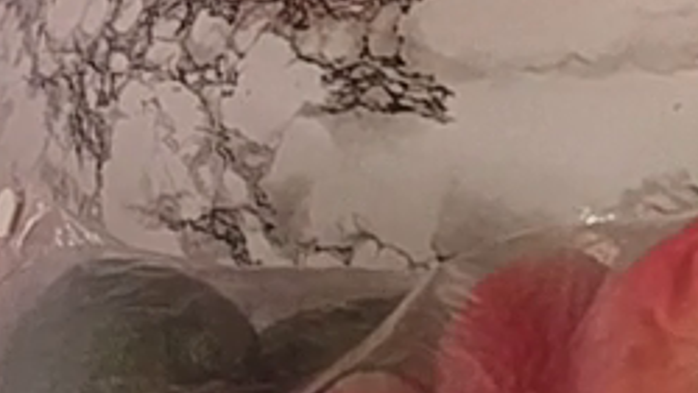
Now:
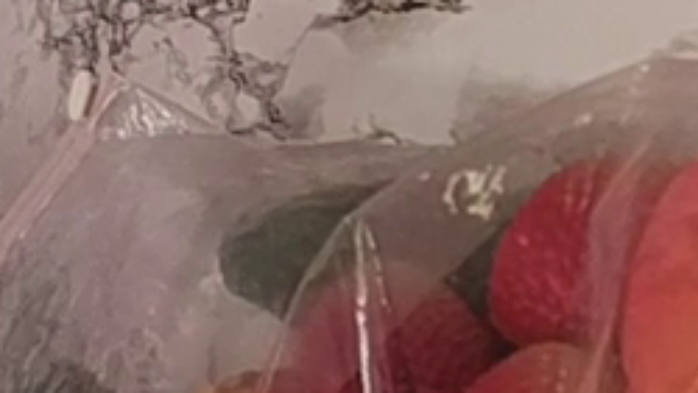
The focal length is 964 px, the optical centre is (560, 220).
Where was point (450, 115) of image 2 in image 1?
[432, 226]
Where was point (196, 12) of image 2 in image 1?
[185, 77]
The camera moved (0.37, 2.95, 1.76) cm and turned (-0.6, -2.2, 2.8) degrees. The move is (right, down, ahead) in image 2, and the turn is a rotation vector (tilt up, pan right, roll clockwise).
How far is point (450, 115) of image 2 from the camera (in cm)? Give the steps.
Match in image 1: (432, 226)
Lens distortion: small
Without the rotation = (432, 226) rotated by (0.6, 2.2, -2.8) degrees = (470, 221)
Disparity in y = 221 - 115 = 106 px
Pixels from centre = 221 - 220 = 1 px
Depth = (focal length * move down - pixels from centre * move ahead) / disparity = (964 * 2.95 - 1 * 1.76) / 106 = (2843.8 - 1.76) / 106 = 2842.04 / 106 = 26.8 cm
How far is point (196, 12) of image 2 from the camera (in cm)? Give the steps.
Match in image 1: (185, 77)
Lens distortion: too large to triangulate
Estimated depth ≈ 38.2 cm
